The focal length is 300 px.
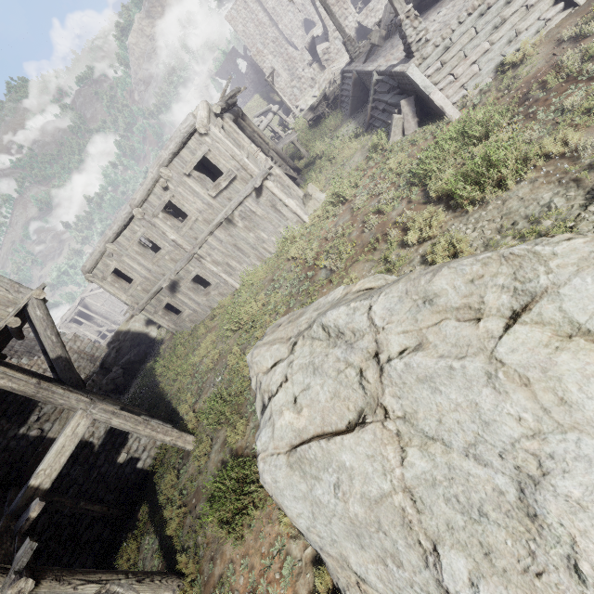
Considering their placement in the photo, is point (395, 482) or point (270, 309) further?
point (270, 309)

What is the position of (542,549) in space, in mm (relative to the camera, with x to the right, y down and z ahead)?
(1758, 1811, 2127)

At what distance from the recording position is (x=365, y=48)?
1798cm

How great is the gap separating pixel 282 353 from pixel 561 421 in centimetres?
352

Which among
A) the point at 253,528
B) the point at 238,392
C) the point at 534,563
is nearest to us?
the point at 534,563

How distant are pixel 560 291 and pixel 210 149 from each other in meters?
11.2

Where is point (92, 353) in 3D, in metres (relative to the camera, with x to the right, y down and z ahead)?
(-16.77, 4.60, 24.34)

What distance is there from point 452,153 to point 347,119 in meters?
11.9

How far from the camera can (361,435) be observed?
3279 millimetres

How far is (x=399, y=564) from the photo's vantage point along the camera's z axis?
2957 mm

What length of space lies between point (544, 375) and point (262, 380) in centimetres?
389

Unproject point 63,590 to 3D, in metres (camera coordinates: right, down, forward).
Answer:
(-3.81, 4.79, 4.84)

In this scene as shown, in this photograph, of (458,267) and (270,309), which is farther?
(270,309)

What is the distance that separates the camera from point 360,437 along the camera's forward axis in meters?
3.28

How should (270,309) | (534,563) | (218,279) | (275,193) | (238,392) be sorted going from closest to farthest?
(534,563), (238,392), (270,309), (275,193), (218,279)

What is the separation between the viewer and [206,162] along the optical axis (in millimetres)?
12930

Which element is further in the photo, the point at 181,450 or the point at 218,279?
the point at 218,279

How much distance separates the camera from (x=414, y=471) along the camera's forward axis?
290 cm

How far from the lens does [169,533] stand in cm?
714

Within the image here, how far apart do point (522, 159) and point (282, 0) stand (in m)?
53.3

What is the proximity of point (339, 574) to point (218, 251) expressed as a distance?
11651mm

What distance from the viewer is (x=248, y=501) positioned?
595 cm

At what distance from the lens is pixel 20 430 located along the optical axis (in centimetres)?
829
